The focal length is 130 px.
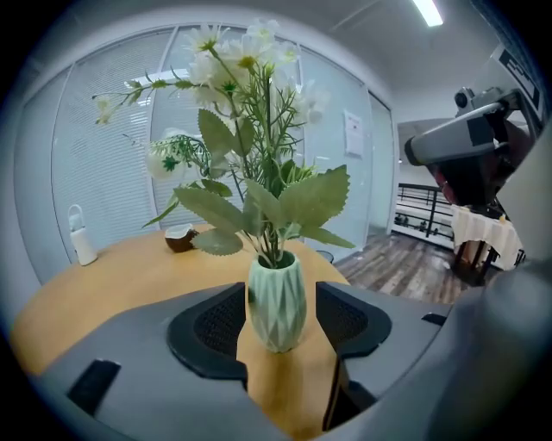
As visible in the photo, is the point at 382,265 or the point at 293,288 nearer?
the point at 293,288

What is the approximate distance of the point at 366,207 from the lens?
4.982ft

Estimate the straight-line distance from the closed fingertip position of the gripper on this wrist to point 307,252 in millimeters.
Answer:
252

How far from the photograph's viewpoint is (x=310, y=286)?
229mm

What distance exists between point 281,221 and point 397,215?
306.1 cm

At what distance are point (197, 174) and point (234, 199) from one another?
28.1 cm

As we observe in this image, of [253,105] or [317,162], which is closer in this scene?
[253,105]

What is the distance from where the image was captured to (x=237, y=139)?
0.078m

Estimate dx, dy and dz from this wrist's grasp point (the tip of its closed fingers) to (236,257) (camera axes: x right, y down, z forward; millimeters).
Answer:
(-119, 49, 219)

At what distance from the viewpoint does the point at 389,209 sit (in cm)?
195.4

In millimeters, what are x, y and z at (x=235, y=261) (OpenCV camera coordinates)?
(-111, 107, 314)

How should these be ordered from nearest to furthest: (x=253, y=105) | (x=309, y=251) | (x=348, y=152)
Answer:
(x=253, y=105) < (x=309, y=251) < (x=348, y=152)

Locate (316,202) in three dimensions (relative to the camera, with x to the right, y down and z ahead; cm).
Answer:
(2.4, -1.1, 8.1)

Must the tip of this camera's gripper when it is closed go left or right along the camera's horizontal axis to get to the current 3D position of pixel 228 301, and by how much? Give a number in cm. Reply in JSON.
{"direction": "left", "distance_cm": 3.8}

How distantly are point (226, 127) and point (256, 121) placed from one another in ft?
0.069

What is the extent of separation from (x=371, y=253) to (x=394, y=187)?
135.1cm

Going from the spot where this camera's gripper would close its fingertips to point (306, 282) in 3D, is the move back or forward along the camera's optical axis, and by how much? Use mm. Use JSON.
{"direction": "forward", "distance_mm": 131}

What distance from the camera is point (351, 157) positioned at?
3.940ft

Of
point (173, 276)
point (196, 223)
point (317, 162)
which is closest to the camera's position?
point (173, 276)

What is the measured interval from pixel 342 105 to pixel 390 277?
1902 mm

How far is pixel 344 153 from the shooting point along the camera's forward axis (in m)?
1.149

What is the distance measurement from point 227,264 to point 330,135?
4.254ft

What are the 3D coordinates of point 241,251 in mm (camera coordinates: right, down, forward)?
(-105, 93, 359)

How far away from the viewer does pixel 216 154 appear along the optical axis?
8.3 cm

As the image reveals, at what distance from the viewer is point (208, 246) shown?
82 mm

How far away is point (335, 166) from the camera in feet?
3.718

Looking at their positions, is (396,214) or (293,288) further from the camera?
(396,214)
